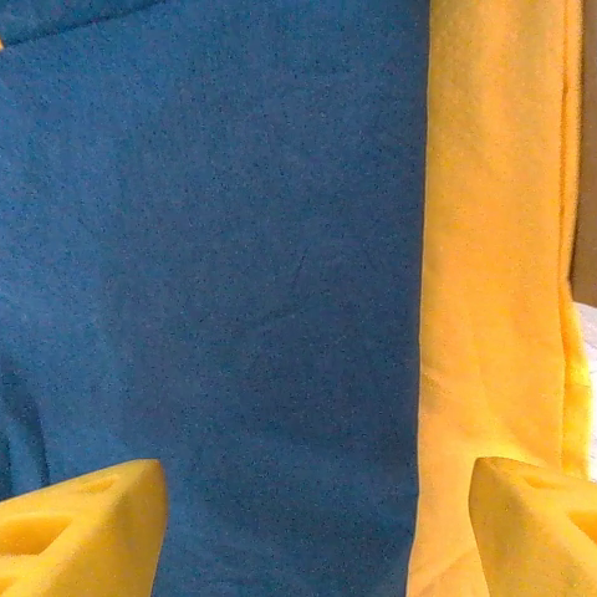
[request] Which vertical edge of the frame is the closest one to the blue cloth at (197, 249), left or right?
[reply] left
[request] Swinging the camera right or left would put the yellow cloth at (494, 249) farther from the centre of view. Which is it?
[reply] left
